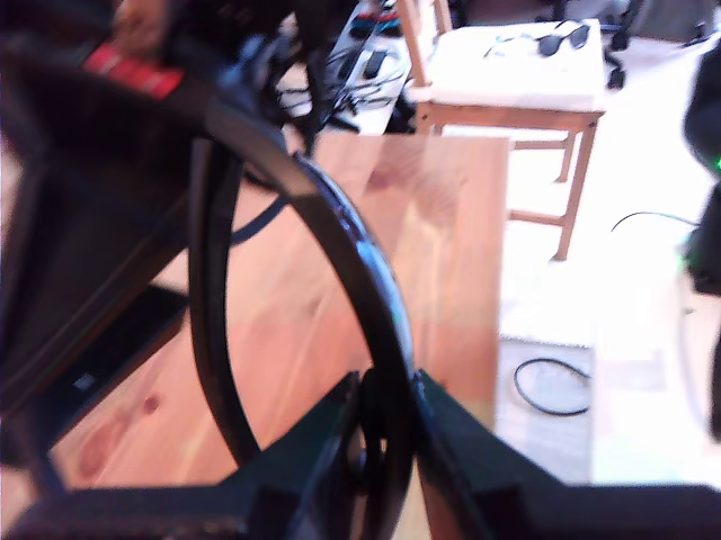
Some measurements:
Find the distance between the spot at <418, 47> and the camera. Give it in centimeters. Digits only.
134.8

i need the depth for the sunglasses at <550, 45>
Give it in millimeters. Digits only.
1500

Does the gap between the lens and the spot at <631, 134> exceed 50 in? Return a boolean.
true

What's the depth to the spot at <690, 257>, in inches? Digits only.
13.7

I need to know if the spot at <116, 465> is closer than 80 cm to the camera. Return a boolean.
true

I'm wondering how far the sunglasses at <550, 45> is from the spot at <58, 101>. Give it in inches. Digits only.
64.1

